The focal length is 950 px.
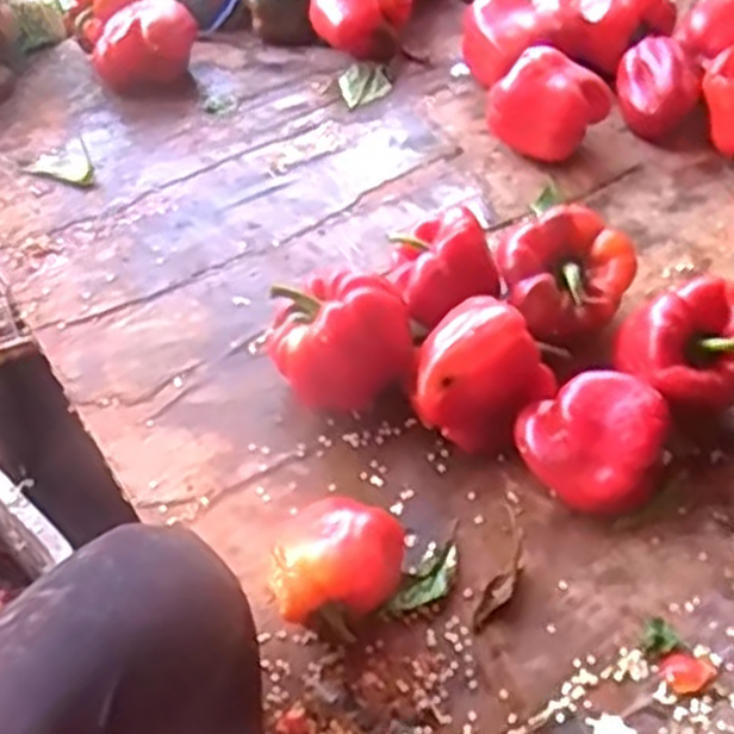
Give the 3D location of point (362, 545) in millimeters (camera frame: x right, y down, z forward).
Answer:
(-2, 102, 544)

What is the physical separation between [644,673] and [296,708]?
0.21 meters

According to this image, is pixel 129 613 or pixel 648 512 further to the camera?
pixel 648 512

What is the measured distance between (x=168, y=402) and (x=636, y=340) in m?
0.34

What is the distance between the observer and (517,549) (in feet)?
2.00

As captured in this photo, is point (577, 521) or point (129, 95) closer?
point (577, 521)

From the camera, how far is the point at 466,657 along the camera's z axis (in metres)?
0.57

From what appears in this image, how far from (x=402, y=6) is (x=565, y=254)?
408 millimetres

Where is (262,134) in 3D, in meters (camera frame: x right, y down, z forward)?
(-0.100, -0.223, 0.910)

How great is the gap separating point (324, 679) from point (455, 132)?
548 mm

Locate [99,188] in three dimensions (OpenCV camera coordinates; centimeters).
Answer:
(-24.1, -16.0, 85.3)

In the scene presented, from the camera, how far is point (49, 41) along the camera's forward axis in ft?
3.46

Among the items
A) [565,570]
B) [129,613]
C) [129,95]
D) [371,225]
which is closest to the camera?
[129,613]

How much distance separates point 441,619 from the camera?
0.58 metres

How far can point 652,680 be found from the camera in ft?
1.85

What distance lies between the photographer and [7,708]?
1.412 feet

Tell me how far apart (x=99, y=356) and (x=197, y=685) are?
0.32 metres

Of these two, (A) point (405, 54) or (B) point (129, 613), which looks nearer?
(B) point (129, 613)

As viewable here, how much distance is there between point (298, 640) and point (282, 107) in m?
0.56

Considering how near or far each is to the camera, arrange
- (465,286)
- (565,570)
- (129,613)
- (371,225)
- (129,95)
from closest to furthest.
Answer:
(129,613) < (565,570) < (465,286) < (371,225) < (129,95)

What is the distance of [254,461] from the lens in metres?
0.66

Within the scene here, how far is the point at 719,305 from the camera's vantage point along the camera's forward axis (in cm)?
64.2

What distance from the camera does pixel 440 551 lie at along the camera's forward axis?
61.3 centimetres
